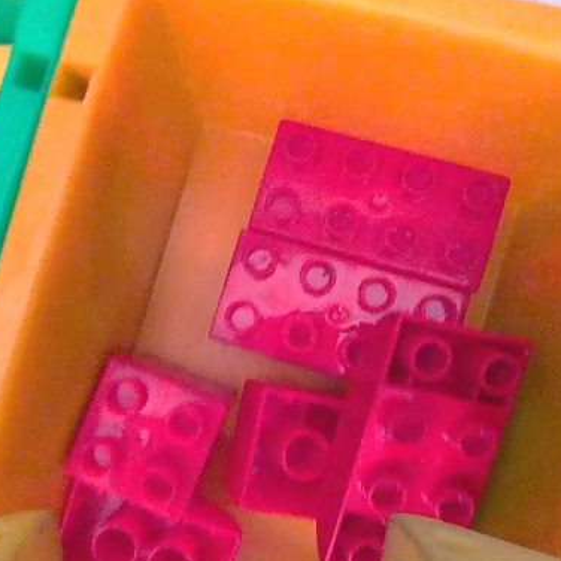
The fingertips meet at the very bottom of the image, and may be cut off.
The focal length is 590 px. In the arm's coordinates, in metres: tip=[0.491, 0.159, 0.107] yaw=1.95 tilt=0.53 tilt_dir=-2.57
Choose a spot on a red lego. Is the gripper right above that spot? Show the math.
Red lego: pixel (418, 215)
Going straight down, the gripper lands at: (246, 475)
Offset right in the picture ≈ 0.045 m
Offset up in the picture ≈ 0.067 m
Picture right, in the arm's axes = (cos(yaw), sin(yaw)) = (cos(1.95), sin(1.95)) = (-0.370, 0.929)
Picture up, in the arm's axes = (-sin(yaw), cos(yaw)) = (-0.929, -0.370)
Move = offset right × picture right + offset up × picture up = 0.045 × (-0.370, 0.929) + 0.067 × (-0.929, -0.370) = (-0.079, 0.017) m
Target = tip + move = (0.491, 0.159) + (-0.079, 0.017) = (0.412, 0.176) m
Length of the move = √((-0.079)² + 0.017²) = 0.081 m
Lined up (within 0.02 m)? 0.081 ≥ 0.02, so no
